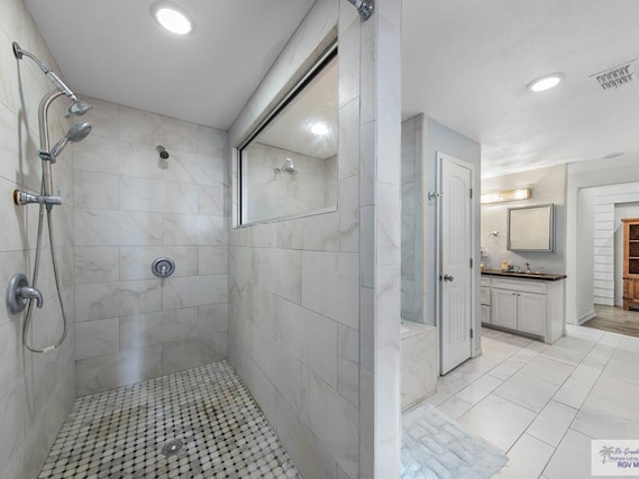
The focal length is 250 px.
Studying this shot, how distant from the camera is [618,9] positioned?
121 cm

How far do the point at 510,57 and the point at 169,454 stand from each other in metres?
3.14

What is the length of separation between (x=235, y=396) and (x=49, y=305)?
1.38 metres

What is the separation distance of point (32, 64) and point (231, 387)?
2.47m

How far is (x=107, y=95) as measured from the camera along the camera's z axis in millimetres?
1943

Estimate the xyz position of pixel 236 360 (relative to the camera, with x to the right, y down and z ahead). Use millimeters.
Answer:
(-781, 1137, 2315)

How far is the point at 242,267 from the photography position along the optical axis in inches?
85.1

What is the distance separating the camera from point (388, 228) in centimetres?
93

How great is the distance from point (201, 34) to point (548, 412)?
3.43 m

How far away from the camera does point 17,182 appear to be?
3.82ft

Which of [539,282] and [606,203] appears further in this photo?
[606,203]

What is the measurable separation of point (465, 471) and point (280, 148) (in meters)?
2.32

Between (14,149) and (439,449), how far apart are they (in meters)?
2.80

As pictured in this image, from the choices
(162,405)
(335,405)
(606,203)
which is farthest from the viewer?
(606,203)

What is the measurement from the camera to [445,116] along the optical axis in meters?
2.27

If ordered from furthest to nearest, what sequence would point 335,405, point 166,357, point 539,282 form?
point 539,282 → point 166,357 → point 335,405

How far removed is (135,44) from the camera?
144cm

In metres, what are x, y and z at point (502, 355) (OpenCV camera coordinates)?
(2.07, 1.30, 2.83)

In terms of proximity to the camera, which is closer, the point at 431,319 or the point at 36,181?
the point at 36,181

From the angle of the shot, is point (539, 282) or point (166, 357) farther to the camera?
point (539, 282)

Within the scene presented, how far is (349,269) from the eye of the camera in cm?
100

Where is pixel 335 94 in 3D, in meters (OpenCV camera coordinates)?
(0.08, -0.71, 1.22)

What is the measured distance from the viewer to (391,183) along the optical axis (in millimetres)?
938
